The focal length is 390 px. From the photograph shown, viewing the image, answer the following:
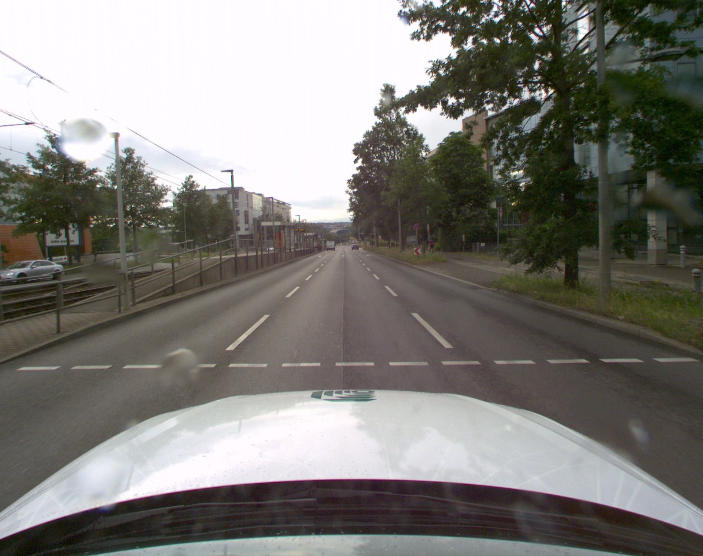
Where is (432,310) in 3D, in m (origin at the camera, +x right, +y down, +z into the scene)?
(1.85, 0.72, 9.22)

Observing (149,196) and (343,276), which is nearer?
(343,276)

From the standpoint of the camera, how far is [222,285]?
49.4 ft

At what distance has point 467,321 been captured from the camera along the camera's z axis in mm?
7903

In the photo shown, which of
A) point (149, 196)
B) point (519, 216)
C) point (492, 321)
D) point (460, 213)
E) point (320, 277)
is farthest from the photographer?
point (149, 196)

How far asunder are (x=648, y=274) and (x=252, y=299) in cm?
2026

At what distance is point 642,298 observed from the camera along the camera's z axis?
24.9 ft

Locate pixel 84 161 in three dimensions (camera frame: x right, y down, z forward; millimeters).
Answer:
(-25445, -10906, 35368)

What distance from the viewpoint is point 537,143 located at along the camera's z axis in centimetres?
1083

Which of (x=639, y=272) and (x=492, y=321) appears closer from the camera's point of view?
(x=492, y=321)

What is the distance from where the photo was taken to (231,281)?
53.9 ft

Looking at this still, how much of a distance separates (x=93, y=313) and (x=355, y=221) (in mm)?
65973

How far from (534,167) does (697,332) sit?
5238 mm

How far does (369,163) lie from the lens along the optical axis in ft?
125

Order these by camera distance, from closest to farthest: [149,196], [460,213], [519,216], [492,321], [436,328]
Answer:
[436,328] → [492,321] → [519,216] → [460,213] → [149,196]

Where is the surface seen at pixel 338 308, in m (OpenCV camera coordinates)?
(-0.34, 0.72, 9.57)

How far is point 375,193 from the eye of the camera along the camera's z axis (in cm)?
3817

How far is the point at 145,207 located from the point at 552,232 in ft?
157

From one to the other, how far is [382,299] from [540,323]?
4352 millimetres

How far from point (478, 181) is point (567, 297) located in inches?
1376

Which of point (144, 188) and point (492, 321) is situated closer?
point (492, 321)

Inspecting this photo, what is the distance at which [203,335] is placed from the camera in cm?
696

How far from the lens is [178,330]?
24.0 ft
